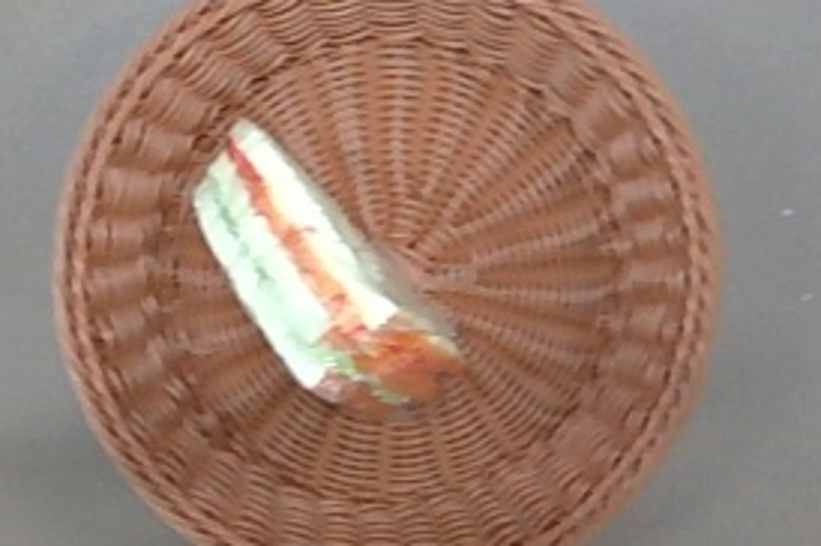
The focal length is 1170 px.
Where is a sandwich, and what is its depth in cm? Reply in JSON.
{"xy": [325, 265], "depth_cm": 46.3}
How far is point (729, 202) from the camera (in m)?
0.559
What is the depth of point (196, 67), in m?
0.510
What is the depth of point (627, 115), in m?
0.507
